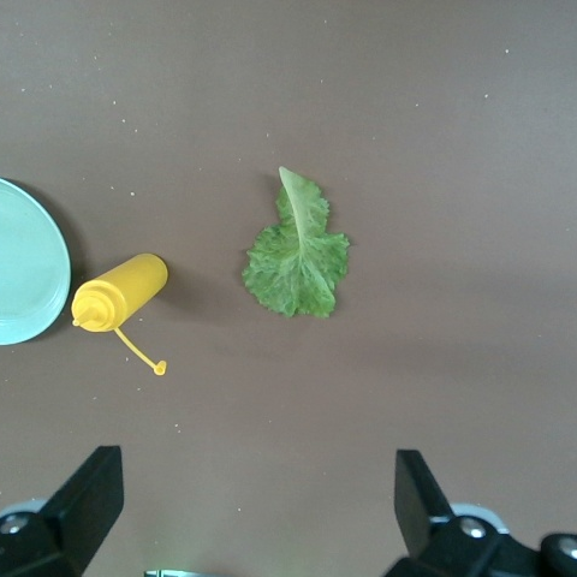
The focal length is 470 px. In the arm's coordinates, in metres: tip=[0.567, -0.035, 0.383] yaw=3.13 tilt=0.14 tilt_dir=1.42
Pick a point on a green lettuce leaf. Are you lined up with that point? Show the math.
Green lettuce leaf: pixel (297, 261)
Where the gripper would land: (287, 262)
Offset right in the image ≈ 0.012 m
Offset up in the image ≈ 0.001 m
Image right, in the arm's axes = (cos(yaw), sin(yaw)) = (cos(3.13), sin(3.13)) = (-1.000, 0.012)
Image up, in the arm's axes = (-sin(yaw), cos(yaw)) = (-0.012, -1.000)
Move = offset right × image right + offset up × image up = 0.012 × (-1.000, 0.012) + 0.001 × (-0.012, -1.000) = (-0.012, -0.001) m
New position = tip + move = (0.567, -0.035) + (-0.012, -0.001) = (0.555, -0.036) m
Length of the move = √((-0.012)² + (-0.001)²) = 0.012 m
Lined up (within 0.02 m)? 0.012 < 0.02, so yes
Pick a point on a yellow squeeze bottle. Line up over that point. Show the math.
Yellow squeeze bottle: pixel (107, 299)
Where the gripper would land: (287, 262)
Offset right in the image ≈ -0.151 m
Offset up in the image ≈ -0.007 m
Image right, in the arm's axes = (cos(yaw), sin(yaw)) = (cos(3.13), sin(3.13)) = (-1.000, 0.012)
Image up, in the arm's axes = (-sin(yaw), cos(yaw)) = (-0.012, -1.000)
Move = offset right × image right + offset up × image up = -0.151 × (-1.000, 0.012) + (-0.007) × (-0.012, -1.000) = (0.151, 0.005) m
New position = tip + move = (0.567, -0.035) + (0.151, 0.005) = (0.718, -0.030) m
Length of the move = √(0.151² + 0.005²) = 0.151 m
Already lined up (within 0.02 m)? 0.151 ≥ 0.02, so no
